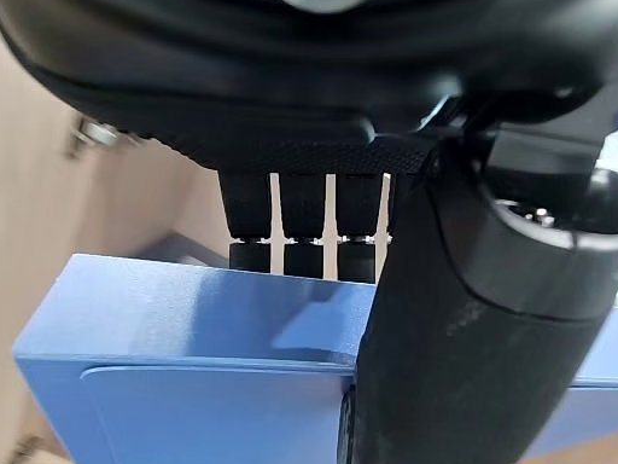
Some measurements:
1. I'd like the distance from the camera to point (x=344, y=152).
That's 0.09 metres.
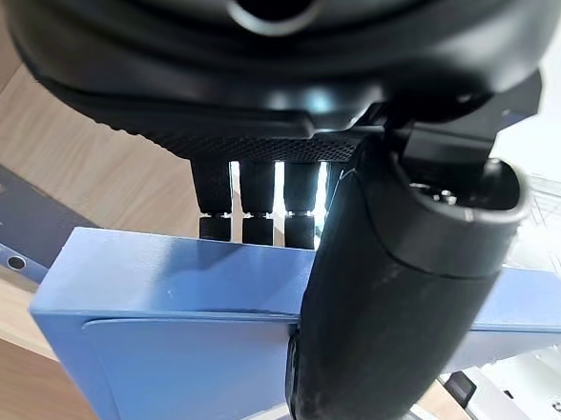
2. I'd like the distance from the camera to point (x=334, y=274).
That's 0.08 metres.
